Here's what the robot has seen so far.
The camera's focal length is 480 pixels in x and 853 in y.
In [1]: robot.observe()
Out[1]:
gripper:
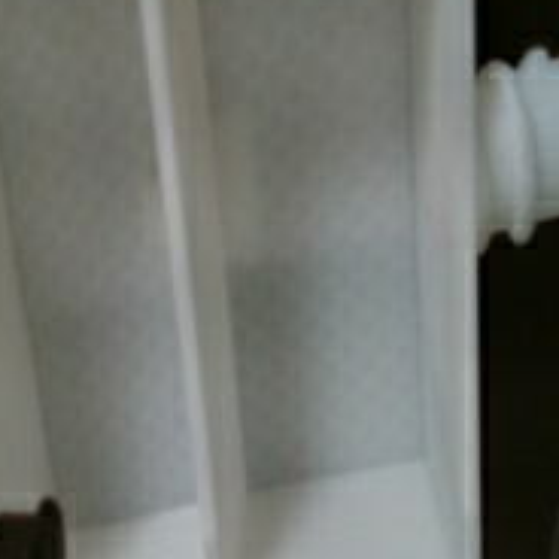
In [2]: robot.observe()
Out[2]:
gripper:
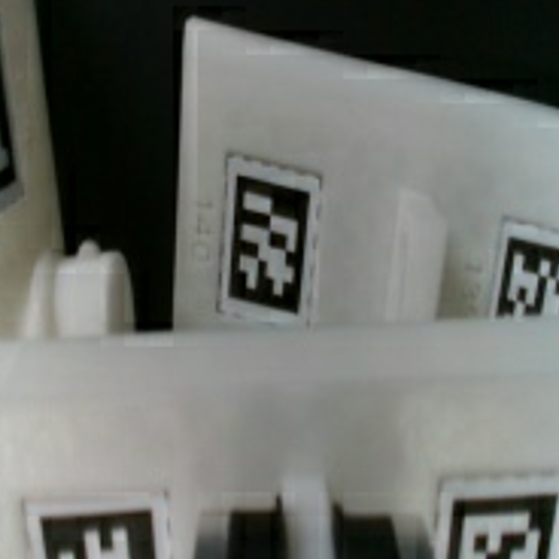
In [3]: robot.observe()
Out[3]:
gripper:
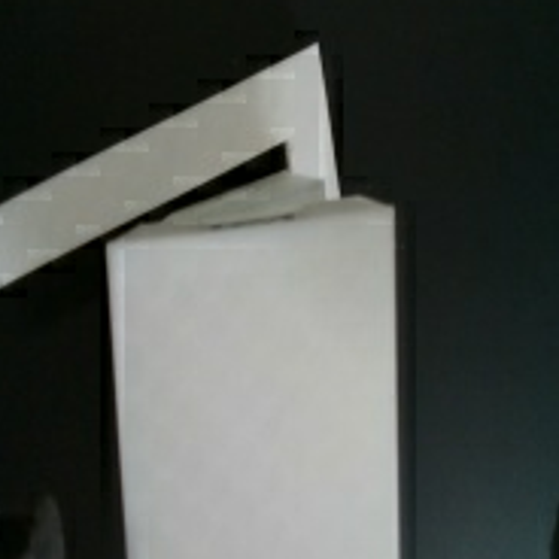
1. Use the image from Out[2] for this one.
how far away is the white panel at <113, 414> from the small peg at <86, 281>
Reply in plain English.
4.4 cm or so.
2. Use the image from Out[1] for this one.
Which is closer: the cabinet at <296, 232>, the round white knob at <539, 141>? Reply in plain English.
The round white knob sits closer.
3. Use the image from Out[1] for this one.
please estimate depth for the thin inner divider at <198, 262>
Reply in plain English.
Somewhere near 11.8 cm.
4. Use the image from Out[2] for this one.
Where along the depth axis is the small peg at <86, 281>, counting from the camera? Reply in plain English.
11.1 cm from the camera.
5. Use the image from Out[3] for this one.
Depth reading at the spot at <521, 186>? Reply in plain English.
About 26.8 cm from the camera.
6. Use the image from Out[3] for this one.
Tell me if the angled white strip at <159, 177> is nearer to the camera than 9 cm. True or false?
false
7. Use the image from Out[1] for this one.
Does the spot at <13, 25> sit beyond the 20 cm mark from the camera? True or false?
false
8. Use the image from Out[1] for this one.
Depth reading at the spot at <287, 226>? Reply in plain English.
It's 14.7 cm away.
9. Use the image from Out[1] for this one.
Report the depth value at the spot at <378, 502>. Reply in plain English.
Somewhere near 14.8 cm.
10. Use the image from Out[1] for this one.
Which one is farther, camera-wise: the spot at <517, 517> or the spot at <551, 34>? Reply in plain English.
I'd go with the spot at <517, 517>.
